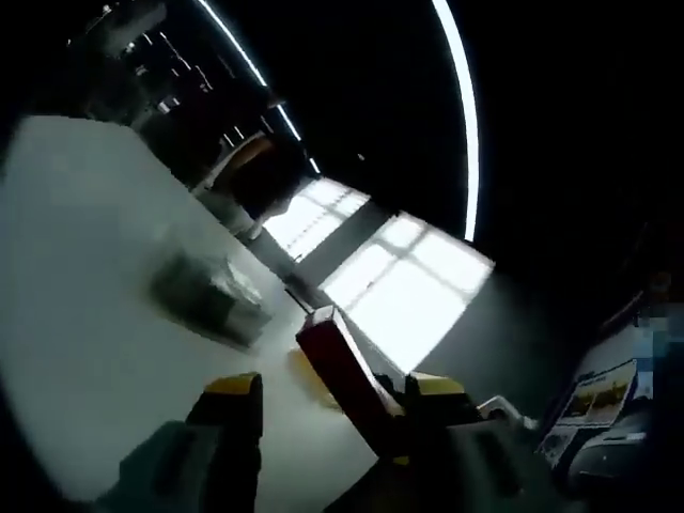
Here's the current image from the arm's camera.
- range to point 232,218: 1.22 m
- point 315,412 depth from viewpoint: 0.31 m
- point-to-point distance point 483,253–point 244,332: 3.11 m
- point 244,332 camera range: 0.30 m
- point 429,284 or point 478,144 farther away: point 429,284
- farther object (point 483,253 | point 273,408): point 483,253
